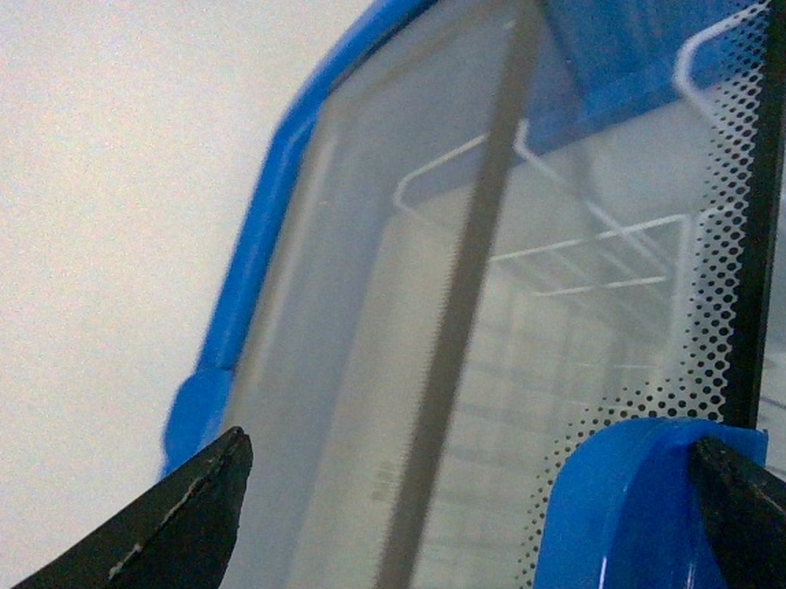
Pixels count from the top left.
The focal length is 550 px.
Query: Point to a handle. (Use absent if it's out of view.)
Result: (x=637, y=548)
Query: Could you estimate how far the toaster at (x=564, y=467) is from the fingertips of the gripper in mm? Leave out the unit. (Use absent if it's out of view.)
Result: absent
